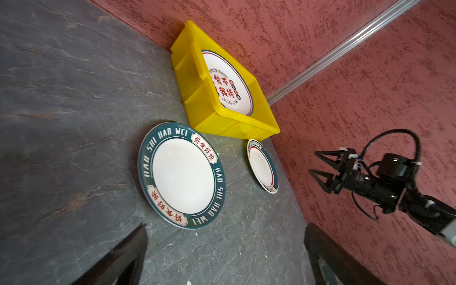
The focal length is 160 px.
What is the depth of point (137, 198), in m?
0.22
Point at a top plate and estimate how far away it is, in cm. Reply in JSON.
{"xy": [179, 164], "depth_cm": 29.2}
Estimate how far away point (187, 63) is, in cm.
37.3
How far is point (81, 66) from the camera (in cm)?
24.0
